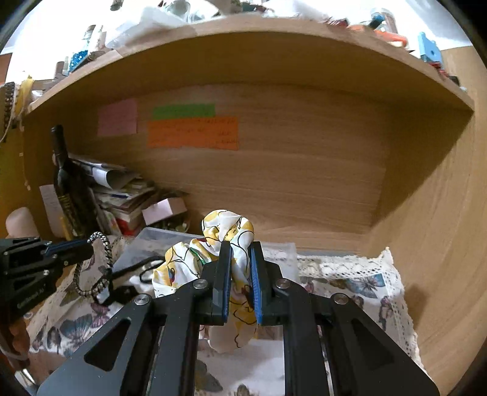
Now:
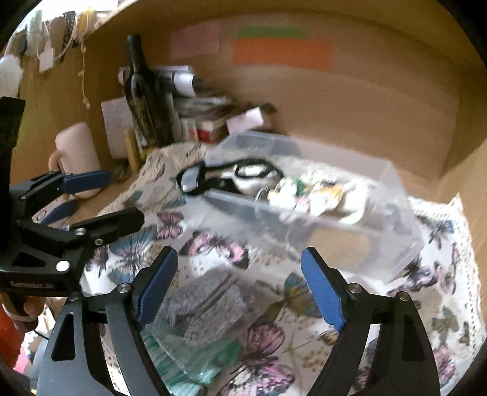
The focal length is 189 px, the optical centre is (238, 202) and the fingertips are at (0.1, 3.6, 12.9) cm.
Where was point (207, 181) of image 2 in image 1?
[115, 290]
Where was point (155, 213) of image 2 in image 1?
[89, 304]
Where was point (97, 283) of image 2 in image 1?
[58, 359]
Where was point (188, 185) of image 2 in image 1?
[101, 296]
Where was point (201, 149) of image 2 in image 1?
[121, 241]
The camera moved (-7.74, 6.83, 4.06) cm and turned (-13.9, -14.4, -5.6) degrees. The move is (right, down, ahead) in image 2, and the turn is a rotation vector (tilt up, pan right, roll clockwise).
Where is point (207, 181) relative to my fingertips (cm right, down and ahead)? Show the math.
Match in image 1: (115, 290)
Lens distortion: too large to triangulate
Estimated depth ≈ 17.3 cm
Right of the camera = (x - centre x) · depth / focal length = (207 - 238) · 17.3 / 189 = -2.8 cm
Down from the camera = (y - centre y) · depth / focal length = (181 - 202) · 17.3 / 189 = -1.9 cm
Offset = (right, down, depth) - fingertips = (-2.8, -1.9, 17.3) - (0.1, 3.6, 12.9) = (-2.9, -5.5, 4.4) cm
Would closing now pinch that exact spot? no
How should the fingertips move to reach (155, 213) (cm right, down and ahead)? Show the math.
Match in image 1: (89, 304)
Lens distortion: too large to triangulate
Estimated depth ≈ 24.8 cm
Right of the camera ≈ -11.8 cm
Down from the camera ≈ 1.6 cm
Offset = (right, down, depth) - fingertips = (-11.8, 1.6, 24.8) - (0.1, 3.6, 12.9) = (-11.9, -2.0, 11.9) cm
Would closing now pinch that exact spot? no
